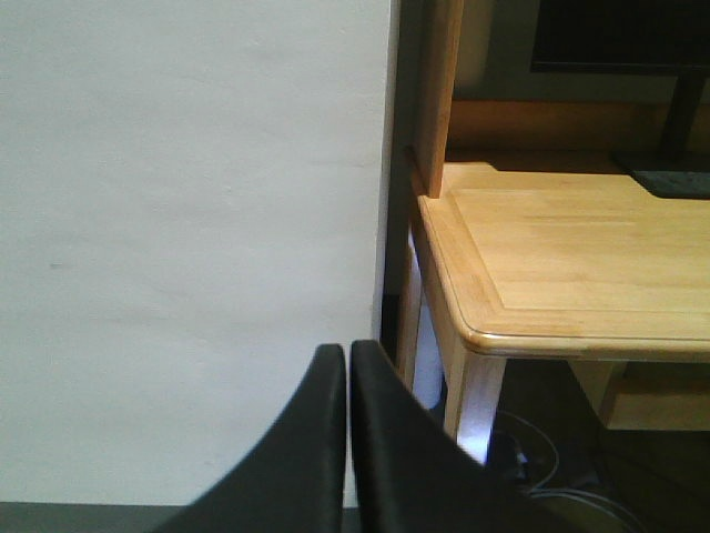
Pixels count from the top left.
dist the surface at (176, 348) to the surface at (568, 172) (centimetres):
63.2
deeper of the surface at (568, 172) and the surface at (381, 157):
surface at (568, 172)
deeper object, the surface at (176, 348) vs the surface at (292, 441):
surface at (176, 348)
